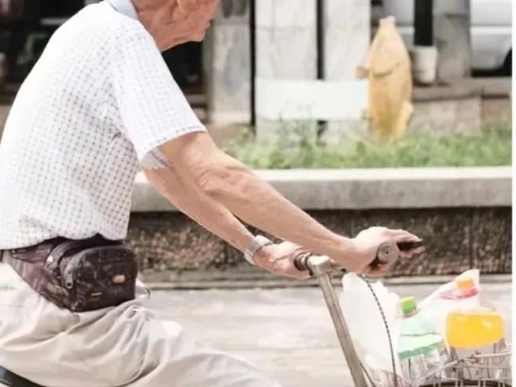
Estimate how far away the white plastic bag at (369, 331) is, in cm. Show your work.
Endpoints: (373, 280), (371, 373)
True size ≈ 16.5 cm
Size in pixels = √((373 − 371)² + (373 − 280)²) = 93 px
Focal length ≈ 1760 px
Depth = focal length × true size ÷ size in pixels = 1760 × 16.5 ÷ 93 = 312.3 cm
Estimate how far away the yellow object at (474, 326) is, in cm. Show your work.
Endpoints: (445, 329), (504, 329)
True size ≈ 10.4 cm
Size in pixels = 504 − 445 = 59 px
Depth = focal length × true size ÷ size in pixels = 1760 × 10.4 ÷ 59 = 310.2 cm
